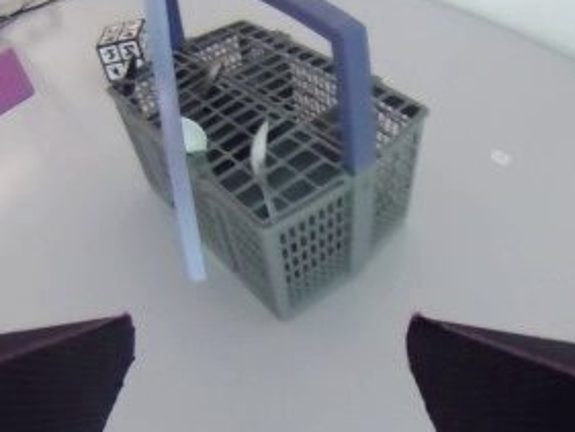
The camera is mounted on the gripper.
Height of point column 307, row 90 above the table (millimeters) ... 114
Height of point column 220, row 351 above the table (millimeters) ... 0
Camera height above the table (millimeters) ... 312
